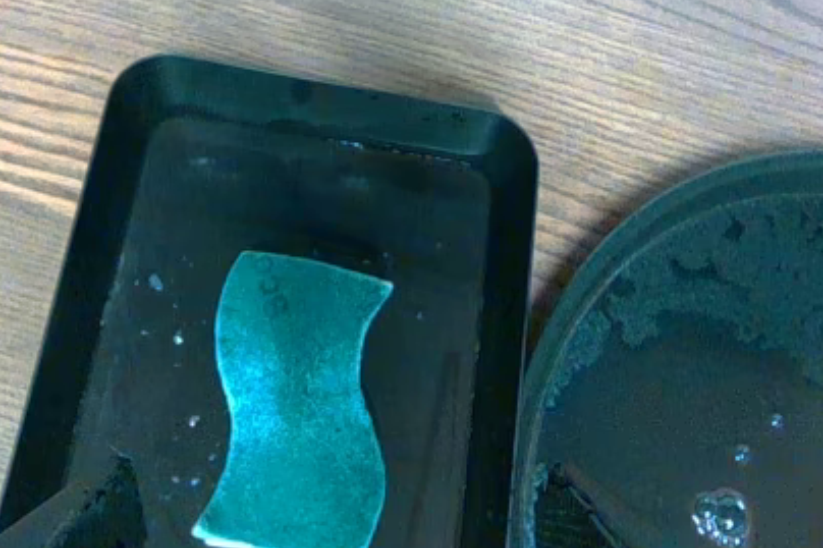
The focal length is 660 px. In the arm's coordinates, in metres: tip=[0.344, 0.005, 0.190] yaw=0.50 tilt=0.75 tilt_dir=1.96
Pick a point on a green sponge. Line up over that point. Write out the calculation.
Green sponge: pixel (298, 498)
Where the gripper would land: (294, 471)
Offset right in the image: about 0.001 m
Offset up in the image: about -0.010 m
Image right, in the arm's axes = (cos(yaw), sin(yaw)) = (cos(0.50), sin(0.50)) = (0.878, 0.479)
Image up, in the arm's axes = (-sin(yaw), cos(yaw)) = (-0.479, 0.878)
Move = offset right * image right + offset up * image up = 0.001 * (0.878, 0.479) + (-0.010) * (-0.479, 0.878) = (0.006, -0.008) m
Target = tip + move = (0.344, 0.005) + (0.006, -0.008) = (0.350, -0.003) m
Length of the move = sqrt(0.006^2 + (-0.008)^2) = 0.010 m
Lined up already (within 0.02 m)? 0.010 < 0.02, so yes
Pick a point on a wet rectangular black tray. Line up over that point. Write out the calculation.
Wet rectangular black tray: pixel (365, 180)
Where the gripper would land: (294, 471)
Offset right in the image: about 0.031 m
Offset up in the image: about 0.134 m
Image right, in the arm's axes = (cos(yaw), sin(yaw)) = (cos(0.50), sin(0.50)) = (0.878, 0.479)
Image up, in the arm's axes = (-sin(yaw), cos(yaw)) = (-0.479, 0.878)
Move = offset right * image right + offset up * image up = 0.031 * (0.878, 0.479) + 0.134 * (-0.479, 0.878) = (-0.037, 0.133) m
Target = tip + move = (0.344, 0.005) + (-0.037, 0.133) = (0.307, 0.138) m
Length of the move = sqrt((-0.037)^2 + 0.133^2) = 0.138 m
Lined up already (within 0.02 m)? 0.138 >= 0.02, so no
